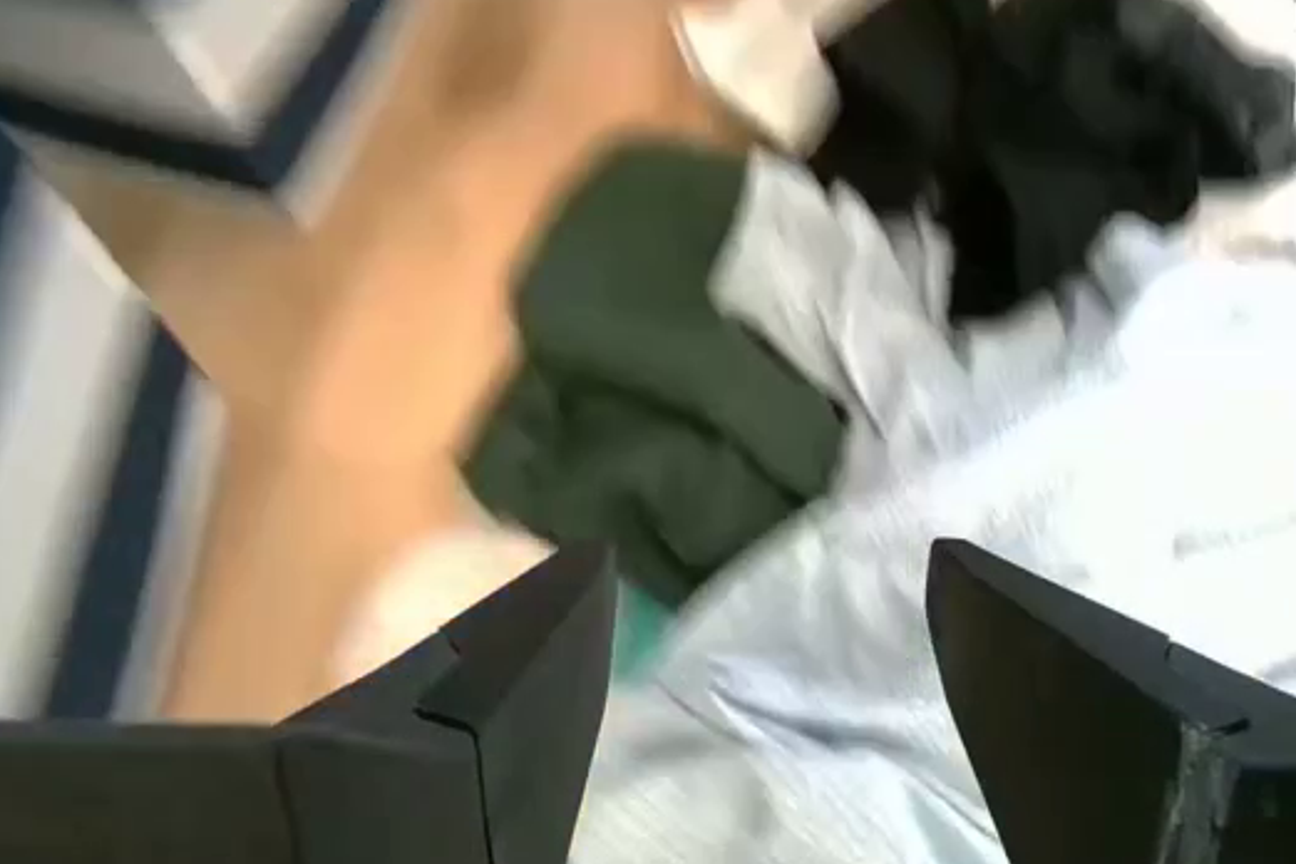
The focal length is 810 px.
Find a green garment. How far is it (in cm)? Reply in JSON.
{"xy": [659, 440], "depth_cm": 31.3}
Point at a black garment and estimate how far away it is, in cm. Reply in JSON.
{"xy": [1046, 115], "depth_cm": 35.9}
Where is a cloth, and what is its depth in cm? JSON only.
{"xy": [1133, 440], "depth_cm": 26.2}
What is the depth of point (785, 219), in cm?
37.5
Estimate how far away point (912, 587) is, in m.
0.257
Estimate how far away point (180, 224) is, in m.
0.396
